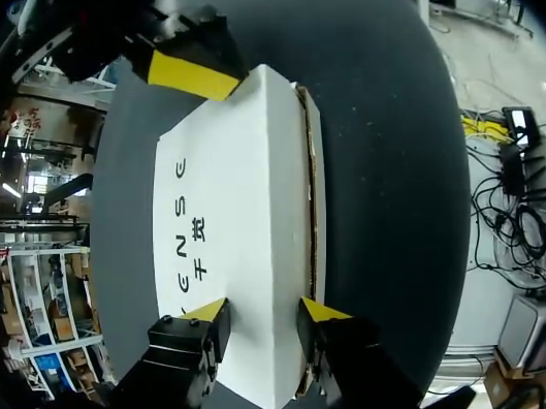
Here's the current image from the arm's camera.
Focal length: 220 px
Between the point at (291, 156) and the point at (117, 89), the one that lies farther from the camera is the point at (117, 89).
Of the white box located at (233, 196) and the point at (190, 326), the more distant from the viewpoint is the white box located at (233, 196).
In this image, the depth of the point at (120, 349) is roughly three hundred forty-six millimetres.
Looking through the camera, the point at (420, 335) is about one hundred four millimetres away.
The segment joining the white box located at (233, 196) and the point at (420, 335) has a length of one hundred fifty-four millimetres.
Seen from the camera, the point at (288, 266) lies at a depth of one hundred five millimetres.
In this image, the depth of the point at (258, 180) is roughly one hundred three millimetres.
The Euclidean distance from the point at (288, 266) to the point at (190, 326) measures fifty-five millimetres.
